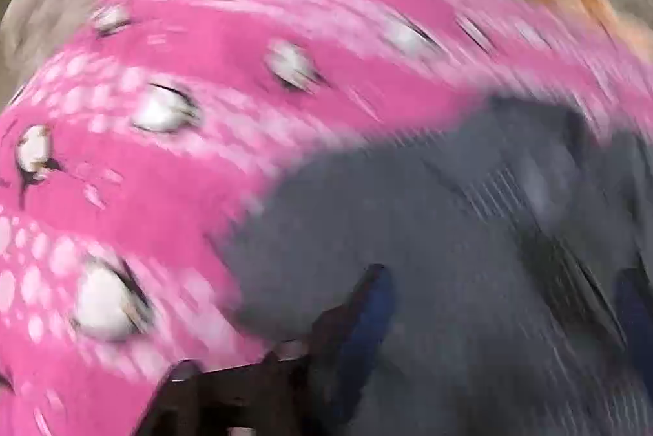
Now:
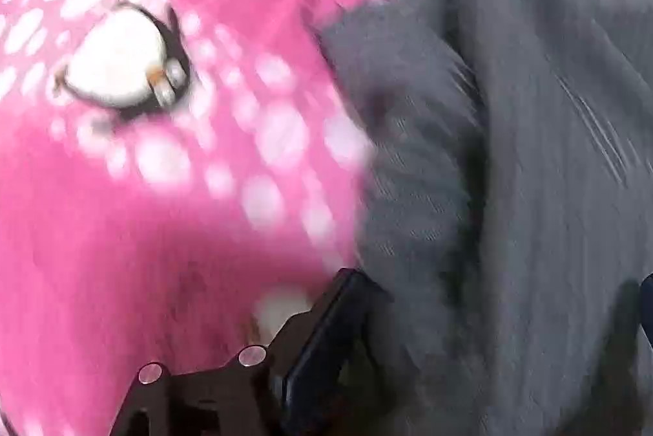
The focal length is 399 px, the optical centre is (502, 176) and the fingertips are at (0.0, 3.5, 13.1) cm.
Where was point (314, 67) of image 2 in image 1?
[223, 277]
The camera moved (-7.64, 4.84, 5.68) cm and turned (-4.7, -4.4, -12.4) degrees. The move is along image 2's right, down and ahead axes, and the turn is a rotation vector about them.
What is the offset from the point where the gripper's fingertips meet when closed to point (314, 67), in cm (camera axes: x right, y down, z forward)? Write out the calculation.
Same point in image 1: (223, 277)
Lens distortion: too large to triangulate
Estimated depth: about 13.1 cm
Right of the camera: about -6.9 cm
Down from the camera: about -4.0 cm
From the fingertips = (right, down, depth) - fingertips = (-6.9, -4.0, 13.1) - (0.0, 3.5, 13.1) = (-6.9, -7.5, 0.0) cm
Between the fingers? no
